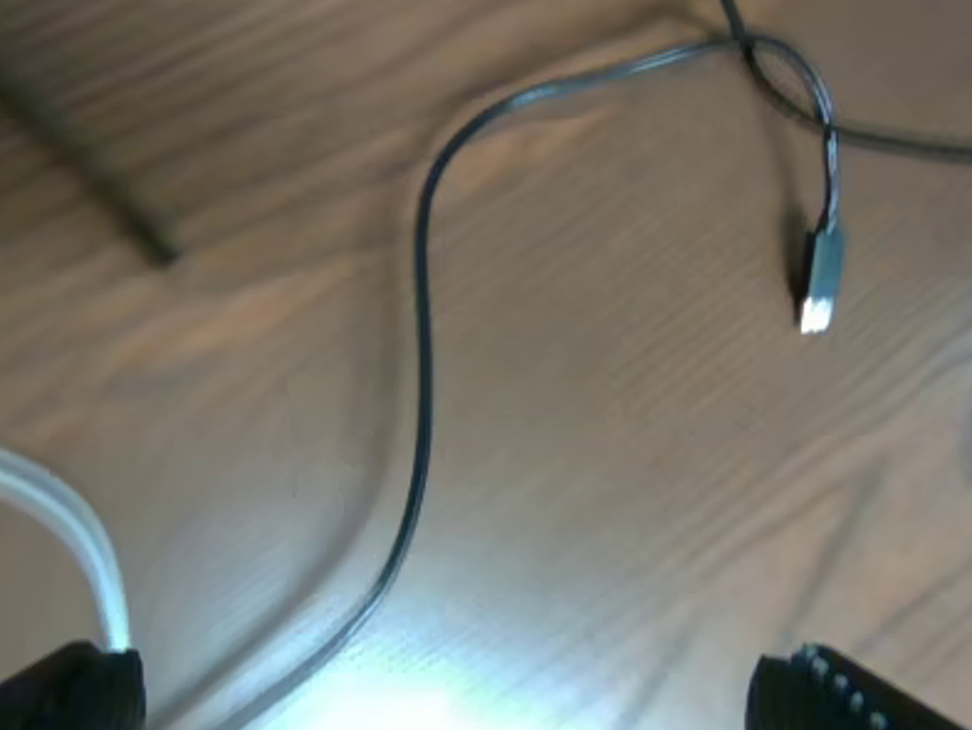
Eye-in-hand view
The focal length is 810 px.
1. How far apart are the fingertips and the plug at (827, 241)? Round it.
Roughly 11 inches.
